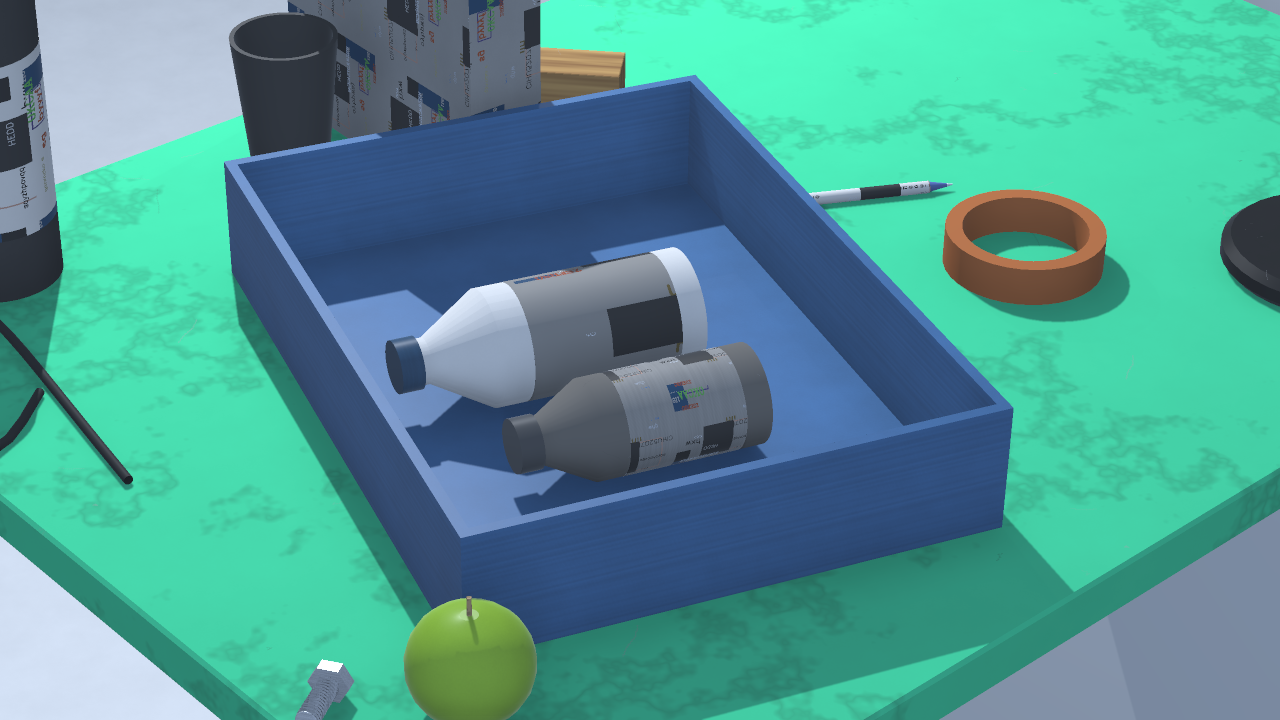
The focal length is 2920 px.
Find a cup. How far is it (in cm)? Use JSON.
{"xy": [285, 79], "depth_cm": 176.7}
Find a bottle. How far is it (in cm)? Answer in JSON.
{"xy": [556, 329], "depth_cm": 158.3}
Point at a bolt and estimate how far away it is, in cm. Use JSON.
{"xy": [325, 689], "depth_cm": 138.9}
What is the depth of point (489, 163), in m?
1.765
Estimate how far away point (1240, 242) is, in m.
1.749
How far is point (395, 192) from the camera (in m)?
1.749
